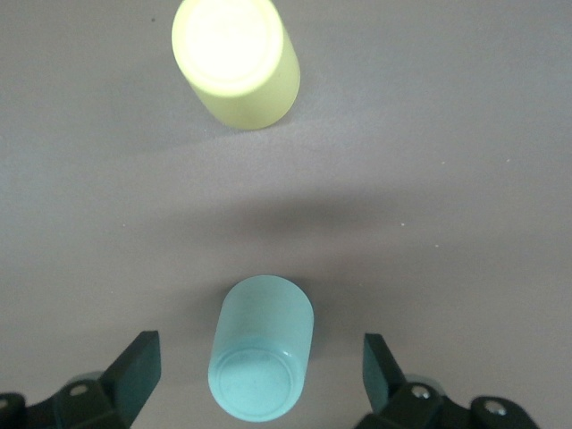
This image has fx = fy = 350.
Question: Could you check which is nearer to the camera, the yellow cup at 236,62 or point 481,133? Return JSON.
Answer: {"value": "yellow cup at 236,62"}

Question: Of point 284,100 and point 19,218, which has the smaller depth? Return JSON.
Answer: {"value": "point 284,100"}

Question: How far is the mint cup at 261,359 from where the picture was taken in inches? Return JSON.
Answer: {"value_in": 7.5}

Question: What distance is point 190,355 from the camera at in inches? Return JSON.
Answer: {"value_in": 11.2}

